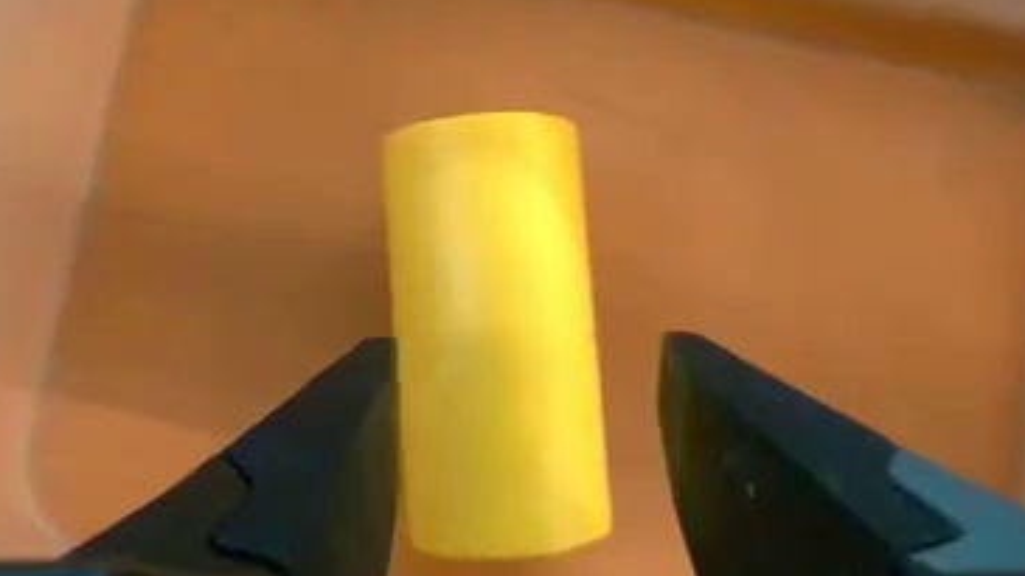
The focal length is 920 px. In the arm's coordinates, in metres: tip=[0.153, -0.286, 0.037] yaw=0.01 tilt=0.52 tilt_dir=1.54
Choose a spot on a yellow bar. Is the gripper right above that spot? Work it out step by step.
Yellow bar: at (498, 332)
Going straight down, the gripper lands at: (538, 372)
Error right in the image ≈ -0.005 m
Error up in the image ≈ 0.005 m
Image right, in the arm's axes = (cos(yaw), sin(yaw)) = (cos(0.01), sin(0.01)) = (1.000, 0.010)
Image up, in the arm's axes = (-sin(yaw), cos(yaw)) = (-0.010, 1.000)
Move = error right × image right + error up × image up = -0.005 × (1.000, 0.010) + 0.005 × (-0.010, 1.000) = (-0.005, 0.005) m
New position = tip + move = (0.153, -0.286) + (-0.005, 0.005) = (0.148, -0.281) m
Distance to move = √((-0.005)² + 0.005²) = 0.007 m
Lined up (within 0.02 m)? 0.007 < 0.02, so yes
